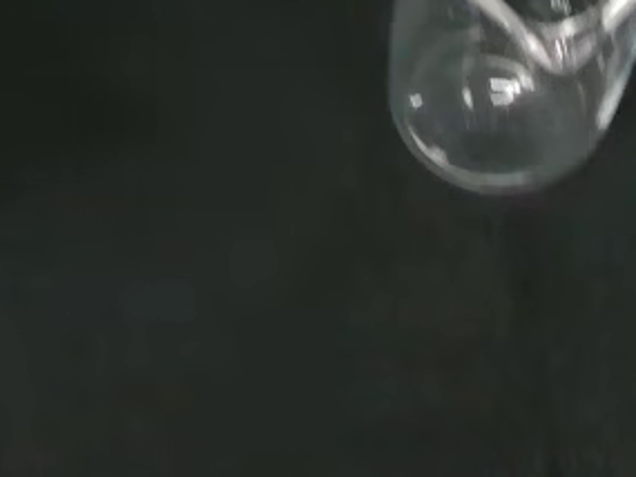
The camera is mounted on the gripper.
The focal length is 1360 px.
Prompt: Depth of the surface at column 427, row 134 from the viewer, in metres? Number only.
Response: 0.308

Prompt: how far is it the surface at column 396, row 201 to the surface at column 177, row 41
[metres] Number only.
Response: 0.068

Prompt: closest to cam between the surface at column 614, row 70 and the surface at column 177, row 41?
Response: surface at column 614, row 70

